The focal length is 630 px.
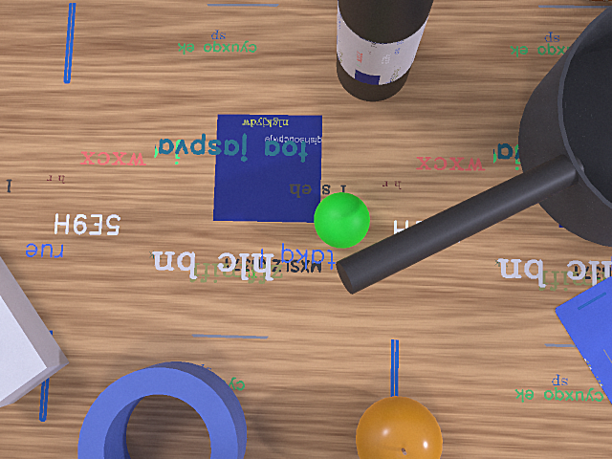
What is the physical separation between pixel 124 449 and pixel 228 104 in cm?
28.4

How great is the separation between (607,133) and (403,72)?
0.574ft

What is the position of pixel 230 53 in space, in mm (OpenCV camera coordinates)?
(-62, -147, 520)

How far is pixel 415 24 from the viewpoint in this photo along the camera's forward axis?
381 mm

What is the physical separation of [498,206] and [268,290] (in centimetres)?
19.4

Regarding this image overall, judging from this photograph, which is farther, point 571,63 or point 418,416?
point 571,63

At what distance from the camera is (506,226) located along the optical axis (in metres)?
0.49

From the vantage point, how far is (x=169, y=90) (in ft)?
1.70

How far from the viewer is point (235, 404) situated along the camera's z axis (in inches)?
18.46

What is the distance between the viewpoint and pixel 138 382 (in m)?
0.44

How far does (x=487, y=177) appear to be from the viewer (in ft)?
1.64

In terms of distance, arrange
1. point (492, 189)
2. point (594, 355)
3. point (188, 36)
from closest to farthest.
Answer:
point (492, 189) → point (594, 355) → point (188, 36)

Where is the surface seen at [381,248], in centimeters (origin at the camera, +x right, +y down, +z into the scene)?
(4.5, 1.1, 37.7)

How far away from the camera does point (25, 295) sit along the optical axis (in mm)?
503

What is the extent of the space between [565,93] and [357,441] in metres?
0.32

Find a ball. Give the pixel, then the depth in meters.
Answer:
(341,220), 0.457 meters

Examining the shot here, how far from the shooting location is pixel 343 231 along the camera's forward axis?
459 mm

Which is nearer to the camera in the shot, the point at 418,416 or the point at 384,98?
the point at 418,416
